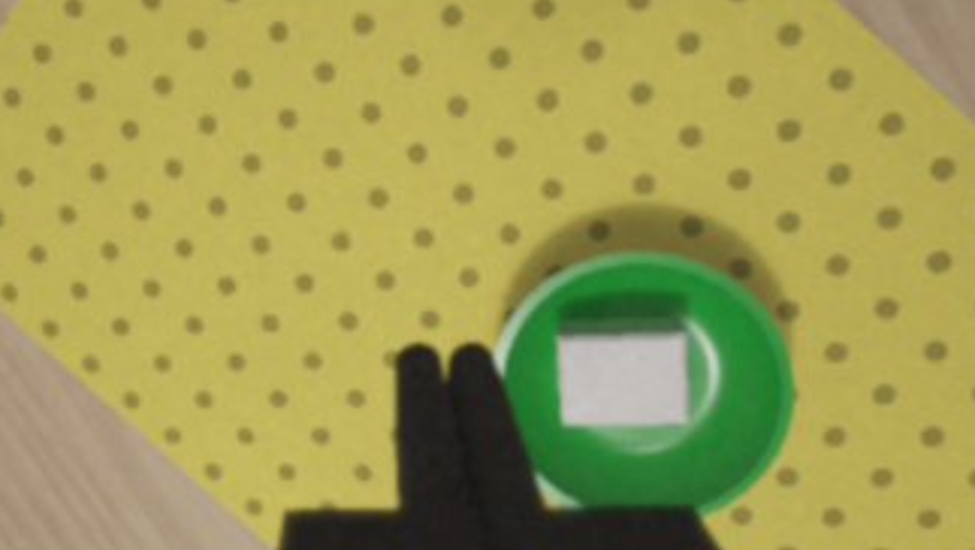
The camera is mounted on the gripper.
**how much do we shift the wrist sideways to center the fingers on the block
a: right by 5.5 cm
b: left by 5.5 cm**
a

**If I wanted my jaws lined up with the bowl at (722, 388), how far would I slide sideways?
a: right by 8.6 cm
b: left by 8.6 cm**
a

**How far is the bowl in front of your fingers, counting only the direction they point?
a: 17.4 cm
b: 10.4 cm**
b

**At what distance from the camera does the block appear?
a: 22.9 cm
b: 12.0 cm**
a

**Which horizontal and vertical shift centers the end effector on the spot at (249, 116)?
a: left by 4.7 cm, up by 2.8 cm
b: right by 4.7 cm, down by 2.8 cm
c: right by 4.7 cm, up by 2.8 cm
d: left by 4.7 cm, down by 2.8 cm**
a

